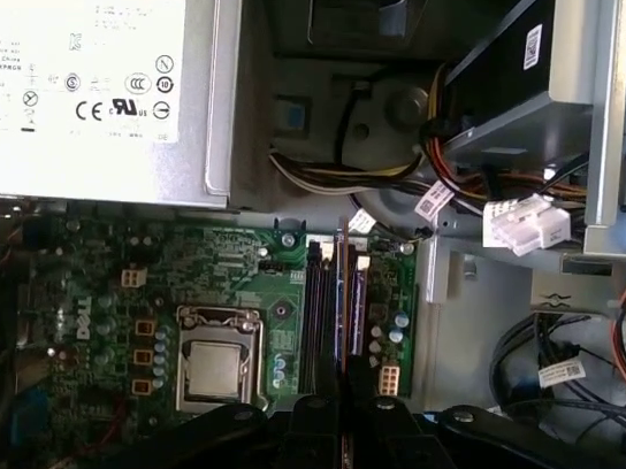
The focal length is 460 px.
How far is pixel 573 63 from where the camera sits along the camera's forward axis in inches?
5.25

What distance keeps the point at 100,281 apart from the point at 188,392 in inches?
3.43

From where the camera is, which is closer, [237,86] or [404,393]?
[237,86]

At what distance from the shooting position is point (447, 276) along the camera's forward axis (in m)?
0.286

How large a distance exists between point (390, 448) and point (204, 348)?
0.201 metres

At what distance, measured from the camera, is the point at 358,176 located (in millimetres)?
277

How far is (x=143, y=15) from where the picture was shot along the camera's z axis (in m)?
0.131

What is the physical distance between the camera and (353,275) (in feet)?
0.904

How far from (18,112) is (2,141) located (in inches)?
0.40

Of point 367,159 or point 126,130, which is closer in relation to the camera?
point 126,130

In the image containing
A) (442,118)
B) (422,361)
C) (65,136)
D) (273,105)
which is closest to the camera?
(65,136)

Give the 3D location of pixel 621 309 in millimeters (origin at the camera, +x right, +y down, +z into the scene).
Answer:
(161, 39, 238)

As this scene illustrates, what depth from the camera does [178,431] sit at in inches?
3.89

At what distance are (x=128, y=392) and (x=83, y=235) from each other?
0.102 metres

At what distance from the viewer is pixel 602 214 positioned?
12.9cm

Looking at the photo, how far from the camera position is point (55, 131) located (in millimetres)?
132

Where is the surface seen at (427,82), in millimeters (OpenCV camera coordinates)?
(72, -96, 286)

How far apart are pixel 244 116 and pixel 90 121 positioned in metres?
0.047

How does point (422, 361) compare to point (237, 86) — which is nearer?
point (237, 86)

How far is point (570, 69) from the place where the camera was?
13.3cm

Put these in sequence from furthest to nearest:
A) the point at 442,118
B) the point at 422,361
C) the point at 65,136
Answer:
1. the point at 422,361
2. the point at 442,118
3. the point at 65,136

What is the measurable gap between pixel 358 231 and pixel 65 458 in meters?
0.232

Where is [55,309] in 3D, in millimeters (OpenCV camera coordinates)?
(-159, 47, 277)
